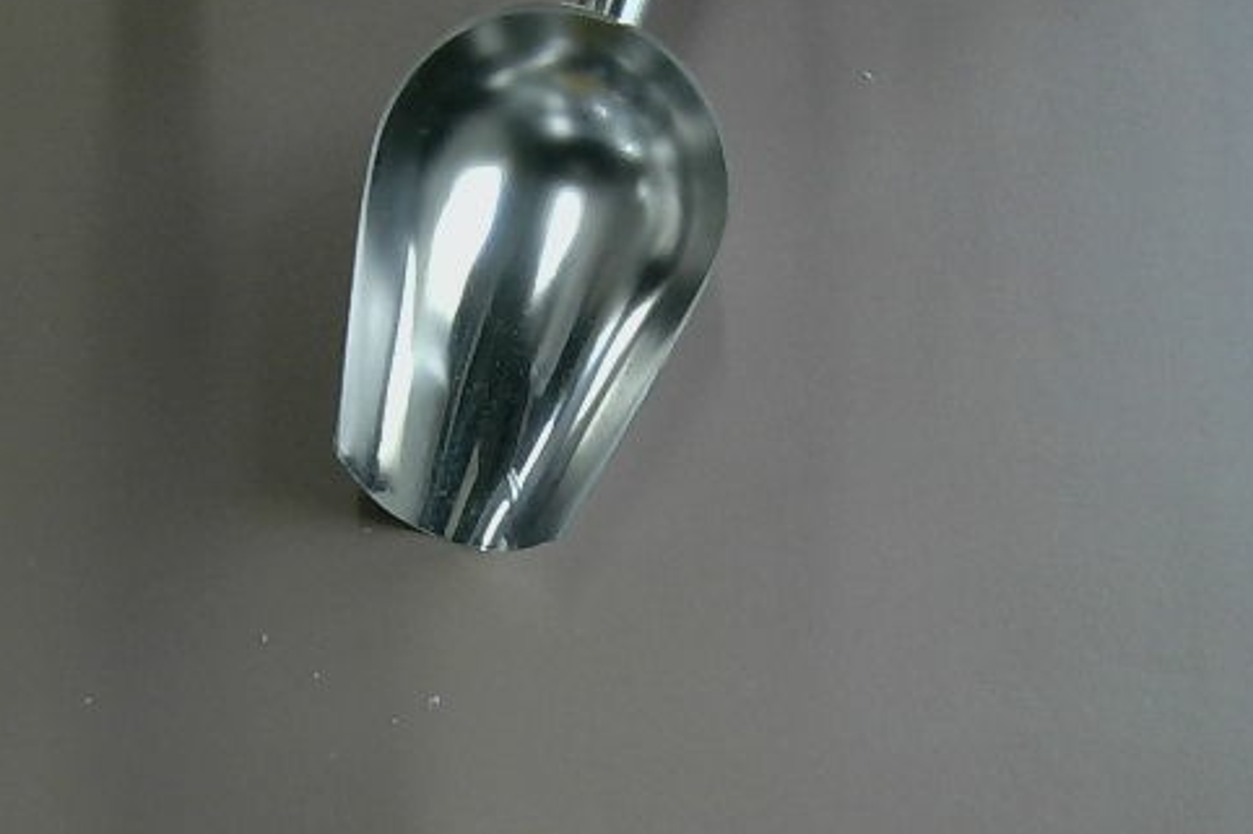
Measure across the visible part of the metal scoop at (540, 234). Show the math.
True span: about 14.6 cm
Edges: (502, 550), (568, 6)
Span in the image = sqrt((568 - 502)^2 + (550 - 6)^2) = 548 px
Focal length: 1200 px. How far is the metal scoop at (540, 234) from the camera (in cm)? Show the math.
Depth = focal length * true span / span in the image = 1200 * 14.6 / 548 = 32.0 cm
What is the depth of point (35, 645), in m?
0.351
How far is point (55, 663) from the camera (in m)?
0.351
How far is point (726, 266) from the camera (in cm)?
35.8
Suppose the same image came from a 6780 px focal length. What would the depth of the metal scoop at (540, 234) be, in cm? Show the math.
Depth = focal length * true span / span in the image = 6780 * 14.6 / 548 = 180.6 cm
